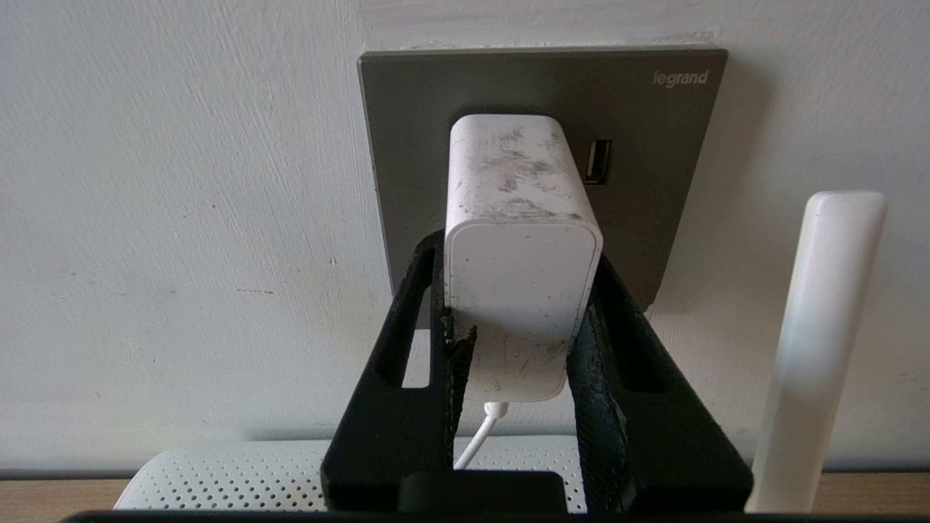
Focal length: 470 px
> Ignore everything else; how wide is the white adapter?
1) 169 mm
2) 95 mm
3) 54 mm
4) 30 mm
4) 30 mm
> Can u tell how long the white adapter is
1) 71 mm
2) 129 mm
1) 71 mm
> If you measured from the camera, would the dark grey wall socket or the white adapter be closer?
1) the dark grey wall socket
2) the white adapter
2) the white adapter
